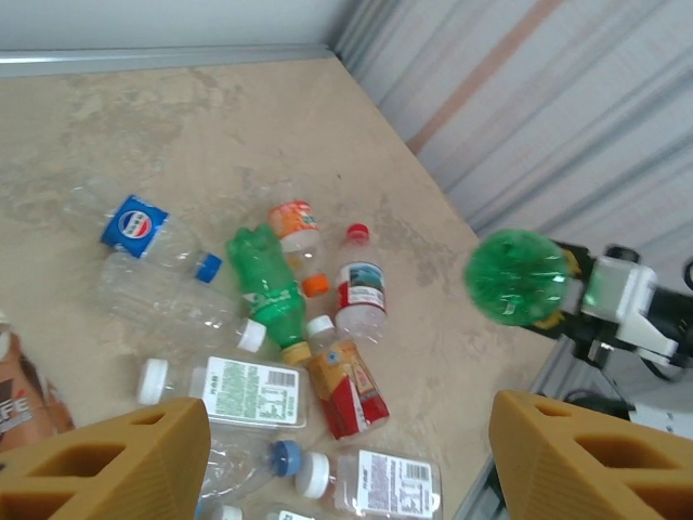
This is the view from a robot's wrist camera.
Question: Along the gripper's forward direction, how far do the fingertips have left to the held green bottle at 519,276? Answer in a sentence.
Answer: Along the gripper's pointing direction, the held green bottle at 519,276 lies ahead of the fingertips by 159 millimeters.

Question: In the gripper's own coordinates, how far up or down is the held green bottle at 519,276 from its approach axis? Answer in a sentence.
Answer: The gripper's vertical error to the held green bottle at 519,276, expressed in its own frame, is 52 millimeters down.

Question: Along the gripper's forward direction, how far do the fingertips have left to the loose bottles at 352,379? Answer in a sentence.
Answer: Along the gripper's pointing direction, the loose bottles at 352,379 lies ahead of the fingertips by 273 millimeters.

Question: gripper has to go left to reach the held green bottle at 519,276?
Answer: Nope.

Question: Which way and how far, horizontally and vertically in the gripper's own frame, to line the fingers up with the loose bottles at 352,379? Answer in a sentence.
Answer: To center the loose bottles at 352,379 on the tool axis, the gripper moves 8 millimeters right and 238 millimeters down.

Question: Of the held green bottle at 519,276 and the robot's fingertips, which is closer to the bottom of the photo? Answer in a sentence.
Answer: The robot's fingertips are nearer the bottom of the photo than the held green bottle at 519,276.

